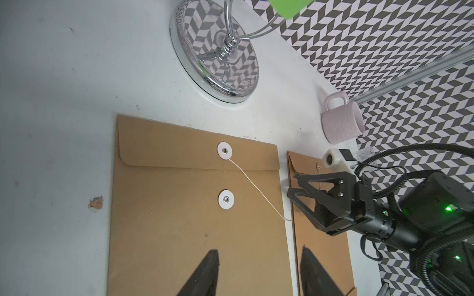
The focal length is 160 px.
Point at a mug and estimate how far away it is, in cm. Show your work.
Pixel: (343, 122)
Endpoints: (332, 94), (348, 139)
Apparent size = sqrt((348 - 332)^2 + (139 - 94)^2) = 48 px
Actual size: about 13.0 cm
Distance from the camera = focal length * actual size / apparent size = 160 * 13.0 / 48 = 43.3 cm
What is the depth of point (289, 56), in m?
0.458
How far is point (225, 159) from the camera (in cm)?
24.4
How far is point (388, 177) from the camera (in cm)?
65.0
